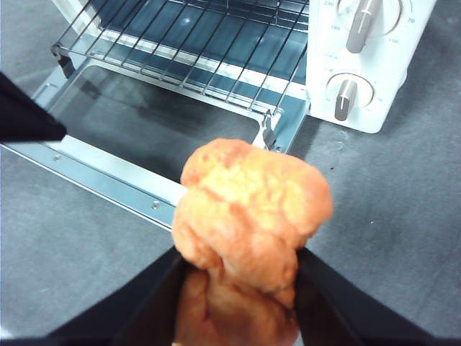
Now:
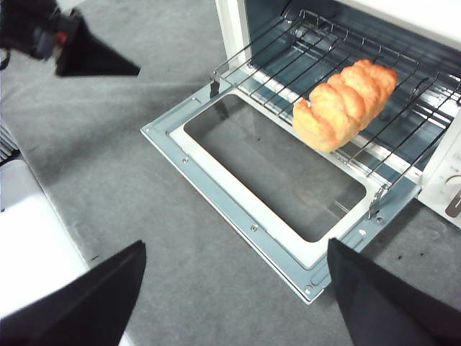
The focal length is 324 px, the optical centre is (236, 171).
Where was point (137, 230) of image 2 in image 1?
[34, 255]
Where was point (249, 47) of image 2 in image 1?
[91, 6]
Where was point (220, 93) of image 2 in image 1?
[77, 69]
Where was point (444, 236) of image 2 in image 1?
[348, 143]
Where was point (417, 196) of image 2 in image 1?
[309, 112]
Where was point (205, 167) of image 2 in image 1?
[84, 158]
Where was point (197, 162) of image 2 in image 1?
[72, 156]
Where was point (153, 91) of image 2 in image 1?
hidden
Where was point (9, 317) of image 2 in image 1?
on the gripper
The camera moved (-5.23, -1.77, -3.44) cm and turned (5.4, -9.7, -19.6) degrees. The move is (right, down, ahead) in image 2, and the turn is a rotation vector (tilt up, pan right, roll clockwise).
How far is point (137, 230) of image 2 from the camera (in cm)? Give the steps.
Match in image 1: (34, 255)
Lens distortion: small
Corrected for the turn = (34, 255) rotated by (-5.4, 9.7, 19.6) degrees = (80, 219)
Shift in x = 80 - 137 = -57 px
Pixels from centre = 80 - 236 = -156 px
Depth = (focal length · move right - pixels from centre · move ahead) / shift = (324 · (-5.23) - (-156) · (-3.44)) / (-57) = (-1694.52 - 536.64) / (-57) = -2231.16 / (-57) = 39.1 cm
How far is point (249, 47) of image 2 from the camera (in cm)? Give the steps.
Match in image 1: (91, 6)
Lens distortion: small
Corrected for the turn = (91, 6) rotated by (-5.4, 9.7, 19.6) degrees = (209, 22)
Shift in x = 209 - 249 = -40 px
Pixels from centre = 209 - 236 = -27 px
Depth = (focal length · move right - pixels from centre · move ahead) / shift = (324 · (-5.23) - (-27) · (-3.44)) / (-40) = (-1694.52 - 92.88) / (-40) = -1787.4 / (-40) = 44.7 cm
